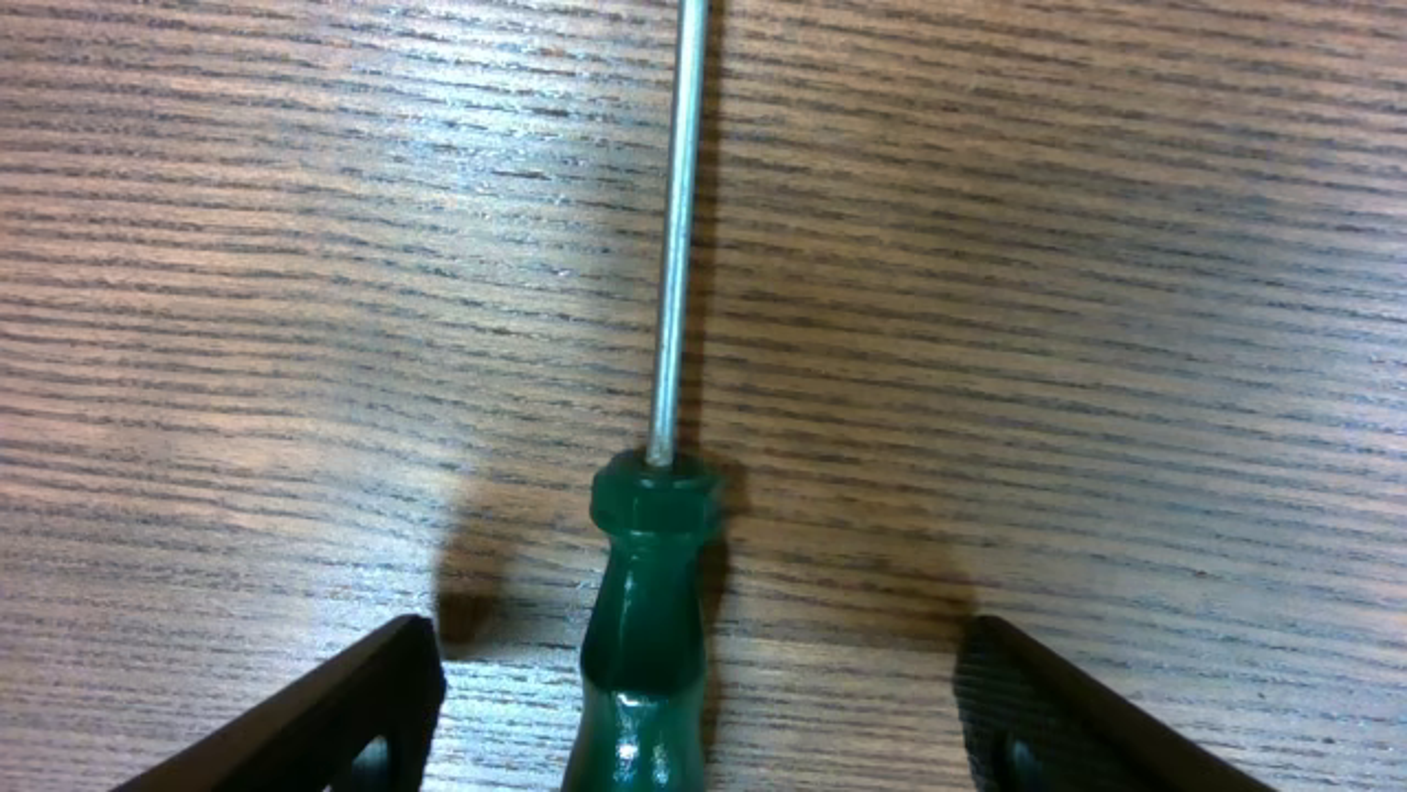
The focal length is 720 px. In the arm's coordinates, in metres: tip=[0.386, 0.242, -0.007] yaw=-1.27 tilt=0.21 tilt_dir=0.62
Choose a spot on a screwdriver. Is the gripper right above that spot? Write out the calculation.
Screwdriver: pixel (656, 491)
Going straight down, the gripper lands at: (698, 650)
Error right in the picture ≈ -0.004 m
Error up in the picture ≈ 0.026 m
Picture right, in the arm's axes = (cos(yaw), sin(yaw)) = (cos(-1.27), sin(-1.27)) = (0.296, -0.955)
Picture up, in the arm's axes = (-sin(yaw), cos(yaw)) = (0.955, 0.296)
Move = error right * picture right + error up * picture up = -0.004 * (0.296, -0.955) + 0.026 * (0.955, 0.296) = (0.024, 0.012) m
Target = tip + move = (0.386, 0.242) + (0.024, 0.012) = (0.410, 0.254) m
Distance to move = sqrt(0.024^2 + 0.012^2) = 0.027 m
Lined up (within 0.02 m)? 0.027 >= 0.02, so no
